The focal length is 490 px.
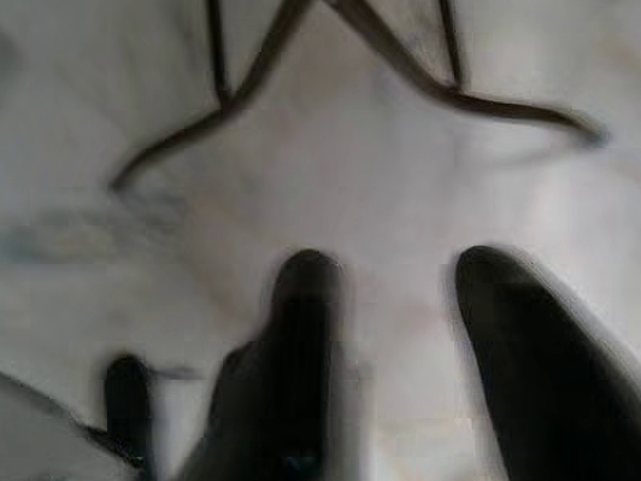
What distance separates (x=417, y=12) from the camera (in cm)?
65.3

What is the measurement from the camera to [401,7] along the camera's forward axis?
2.149 feet

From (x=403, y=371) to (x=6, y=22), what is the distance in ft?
2.900

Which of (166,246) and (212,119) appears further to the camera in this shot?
(166,246)

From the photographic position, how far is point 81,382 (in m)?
0.634

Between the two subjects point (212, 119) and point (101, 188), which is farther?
point (101, 188)

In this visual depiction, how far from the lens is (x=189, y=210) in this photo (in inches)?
25.68

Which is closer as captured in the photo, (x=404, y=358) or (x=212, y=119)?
(x=212, y=119)

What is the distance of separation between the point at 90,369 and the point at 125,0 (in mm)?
595

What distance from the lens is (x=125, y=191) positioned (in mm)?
665

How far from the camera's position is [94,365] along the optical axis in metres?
0.633

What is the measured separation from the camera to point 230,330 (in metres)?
0.628

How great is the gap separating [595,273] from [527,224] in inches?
4.16

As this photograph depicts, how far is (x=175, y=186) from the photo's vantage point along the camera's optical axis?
661 millimetres

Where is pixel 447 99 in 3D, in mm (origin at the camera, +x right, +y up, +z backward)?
(127, 141, -482)

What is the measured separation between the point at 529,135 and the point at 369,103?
0.710 feet

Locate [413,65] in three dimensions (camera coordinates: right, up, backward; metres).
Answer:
(0.083, 0.156, -0.432)

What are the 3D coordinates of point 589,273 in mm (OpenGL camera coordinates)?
(345, -42, -611)

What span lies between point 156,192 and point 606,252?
1.951 feet

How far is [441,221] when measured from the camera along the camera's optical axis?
63.1 cm

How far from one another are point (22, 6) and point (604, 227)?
3.281 feet
